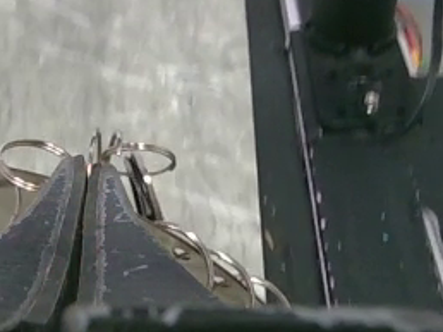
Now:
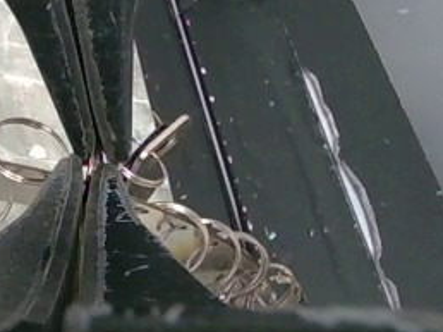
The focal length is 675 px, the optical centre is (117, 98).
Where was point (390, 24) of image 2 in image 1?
out of view
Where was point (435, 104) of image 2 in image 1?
out of view
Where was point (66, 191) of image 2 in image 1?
on the gripper
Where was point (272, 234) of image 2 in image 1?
out of view
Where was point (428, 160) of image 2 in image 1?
out of view
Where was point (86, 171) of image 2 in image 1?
on the gripper
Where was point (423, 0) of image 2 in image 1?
out of view
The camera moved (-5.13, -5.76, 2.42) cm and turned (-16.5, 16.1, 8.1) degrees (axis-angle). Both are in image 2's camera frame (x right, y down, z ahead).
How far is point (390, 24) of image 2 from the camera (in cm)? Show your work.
Match in image 1: out of view, so can't triangulate
Estimated depth ≈ 44.1 cm
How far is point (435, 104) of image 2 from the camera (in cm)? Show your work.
Match in image 1: out of view, so can't triangulate
Estimated depth ≈ 41.3 cm
